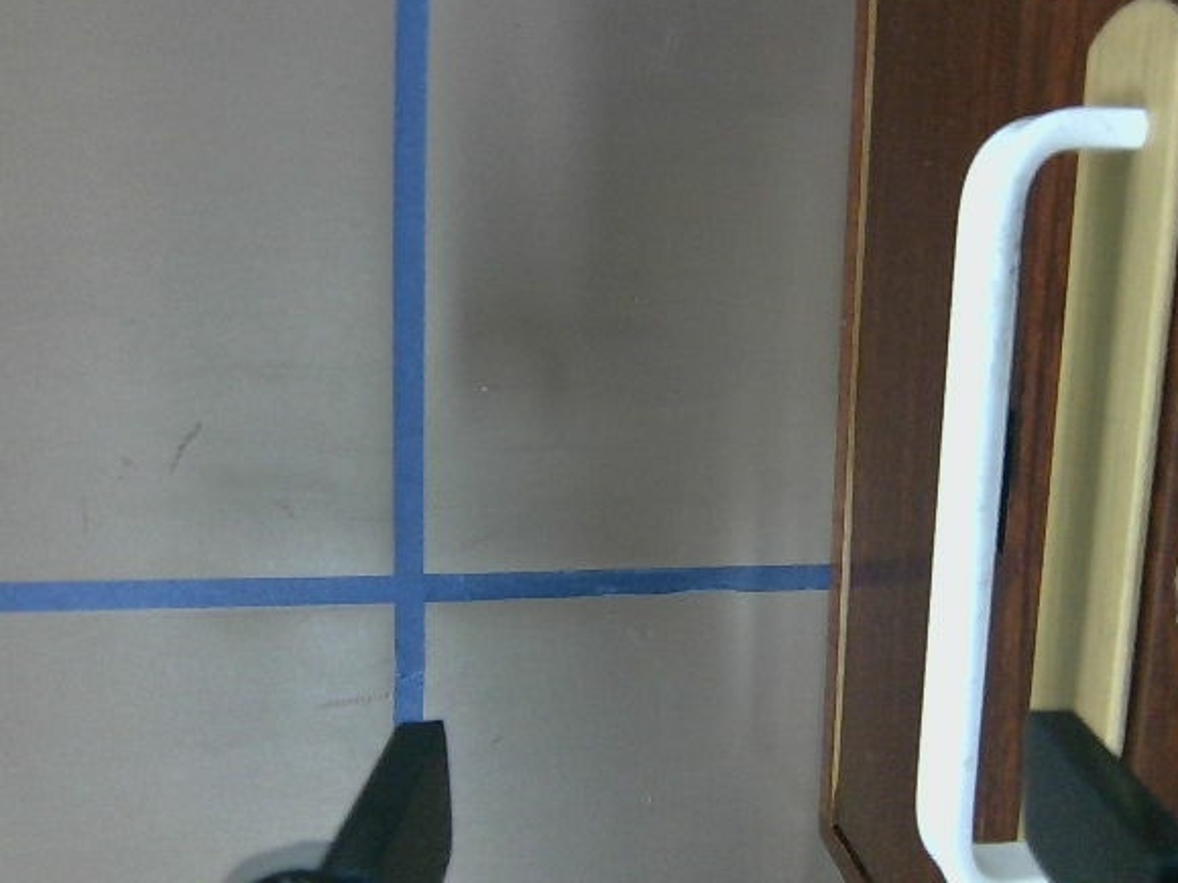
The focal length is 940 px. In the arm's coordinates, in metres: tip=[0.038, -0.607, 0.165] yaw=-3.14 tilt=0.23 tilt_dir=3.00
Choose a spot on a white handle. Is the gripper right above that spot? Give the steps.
White handle: at (991, 206)
Spot straight below the gripper: (580, 491)
Gap right in the picture ~ 0.059 m
Gap up in the picture ~ 0.089 m
Picture right, in the arm's axes = (cos(yaw), sin(yaw)) = (cos(-3.14), sin(-3.14)) = (-1.000, -0.002)
Picture up, in the arm's axes = (-sin(yaw), cos(yaw)) = (0.002, -1.000)
Move = gap right * picture right + gap up * picture up = 0.059 * (-1.000, -0.002) + 0.089 * (0.002, -1.000) = (-0.059, -0.089) m
New position = tip + move = (0.038, -0.607) + (-0.059, -0.089) = (-0.021, -0.696) m
Length of the move = sqrt((-0.059)**2 + (-0.089)**2) = 0.107 m
Lined up (within 0.02 m)? 0.107 >= 0.02, so no
